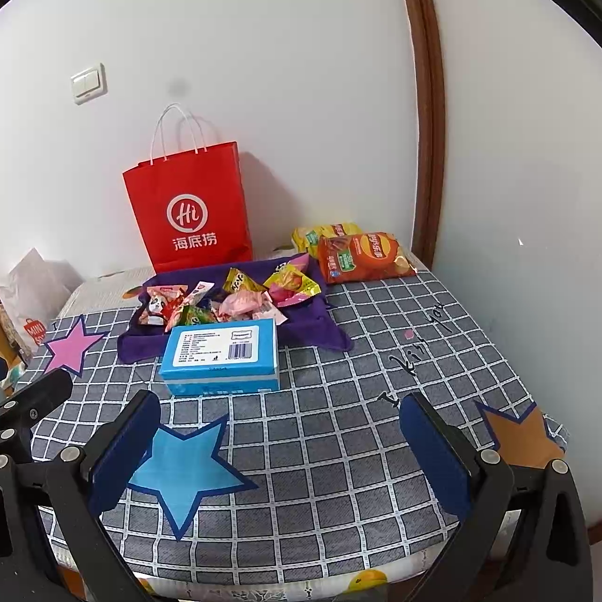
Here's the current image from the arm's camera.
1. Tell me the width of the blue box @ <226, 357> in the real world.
9.8 centimeters
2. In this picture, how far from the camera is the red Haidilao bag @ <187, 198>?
51.2 centimeters
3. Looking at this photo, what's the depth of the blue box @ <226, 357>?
36.0 centimeters
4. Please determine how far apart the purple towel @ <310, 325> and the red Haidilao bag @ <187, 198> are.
34.0 centimeters
